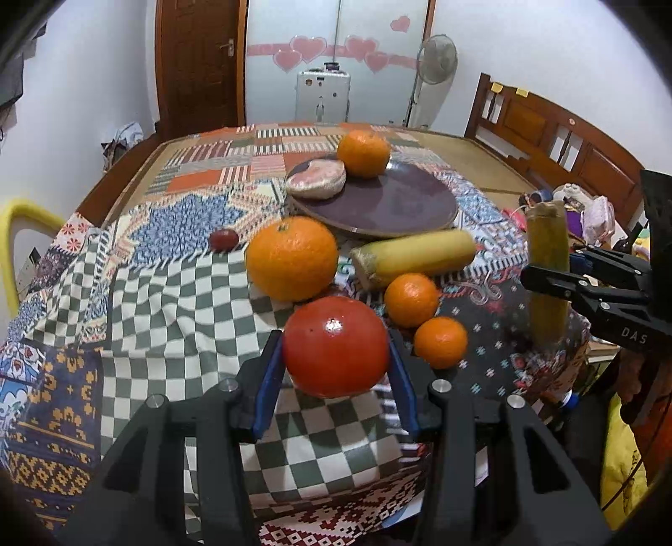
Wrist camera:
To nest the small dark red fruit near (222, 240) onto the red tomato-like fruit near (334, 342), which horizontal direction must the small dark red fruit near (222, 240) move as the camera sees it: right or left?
right
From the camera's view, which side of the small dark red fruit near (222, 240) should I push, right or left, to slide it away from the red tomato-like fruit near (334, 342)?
right
